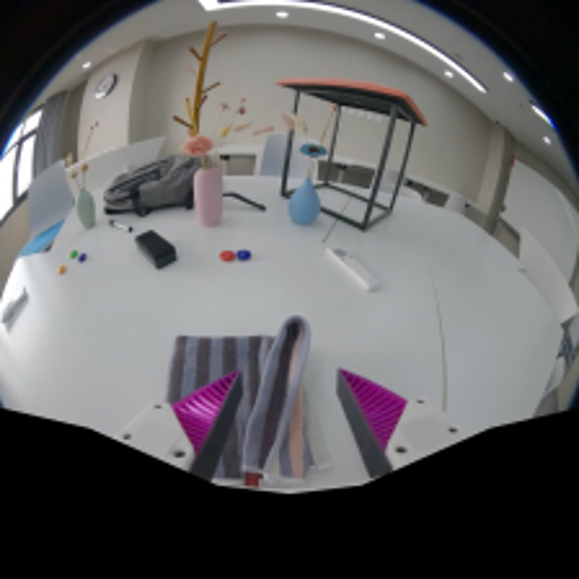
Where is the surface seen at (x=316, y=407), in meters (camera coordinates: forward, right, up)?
(0.236, 0.031, -0.137)

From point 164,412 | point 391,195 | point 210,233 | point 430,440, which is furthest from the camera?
point 391,195

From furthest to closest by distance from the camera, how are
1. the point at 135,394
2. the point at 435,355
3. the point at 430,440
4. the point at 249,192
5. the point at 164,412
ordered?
1. the point at 249,192
2. the point at 435,355
3. the point at 135,394
4. the point at 164,412
5. the point at 430,440

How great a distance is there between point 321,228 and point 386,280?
0.816 ft

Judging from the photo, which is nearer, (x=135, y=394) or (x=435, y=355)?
(x=135, y=394)

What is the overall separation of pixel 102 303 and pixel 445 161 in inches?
150.36

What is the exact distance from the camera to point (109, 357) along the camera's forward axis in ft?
0.76

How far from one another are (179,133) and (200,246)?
100.85 inches

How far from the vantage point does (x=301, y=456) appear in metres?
0.17

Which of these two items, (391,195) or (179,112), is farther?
(179,112)

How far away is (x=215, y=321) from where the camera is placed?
12.61 inches

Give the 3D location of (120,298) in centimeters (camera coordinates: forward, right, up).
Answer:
(32.0, -30.4, -1.8)

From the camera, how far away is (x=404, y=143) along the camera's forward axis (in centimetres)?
221.1

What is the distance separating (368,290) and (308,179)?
1.128 feet

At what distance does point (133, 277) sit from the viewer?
14.35 inches

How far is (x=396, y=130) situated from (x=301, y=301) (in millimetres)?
2987

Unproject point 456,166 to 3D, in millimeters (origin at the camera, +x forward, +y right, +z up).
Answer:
(2328, 2550, 1870)

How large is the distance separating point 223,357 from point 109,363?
177mm

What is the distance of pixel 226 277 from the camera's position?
40.1 centimetres

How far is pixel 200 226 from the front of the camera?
54.9 centimetres

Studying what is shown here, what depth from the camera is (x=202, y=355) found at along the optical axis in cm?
24.7

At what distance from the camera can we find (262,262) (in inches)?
17.79

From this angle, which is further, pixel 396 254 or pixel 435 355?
pixel 396 254
